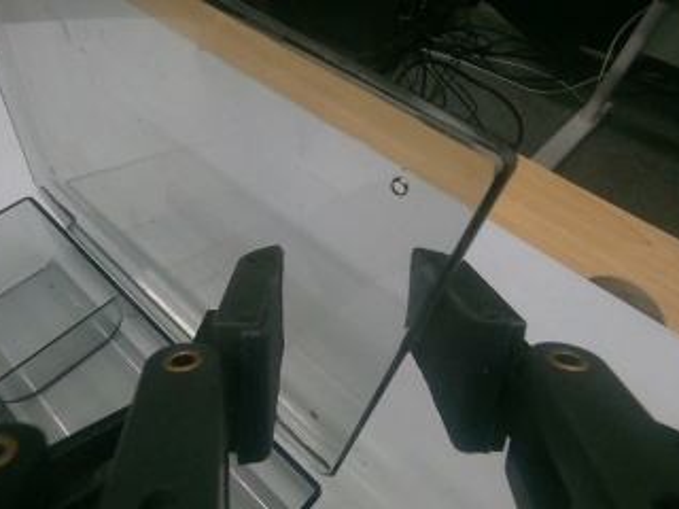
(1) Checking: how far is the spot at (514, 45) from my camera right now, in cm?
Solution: ~178 centimetres
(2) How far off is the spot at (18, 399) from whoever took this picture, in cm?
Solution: ~19 centimetres
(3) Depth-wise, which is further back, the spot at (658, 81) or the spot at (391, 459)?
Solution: the spot at (658, 81)
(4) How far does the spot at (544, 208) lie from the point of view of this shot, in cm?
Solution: ~33 centimetres
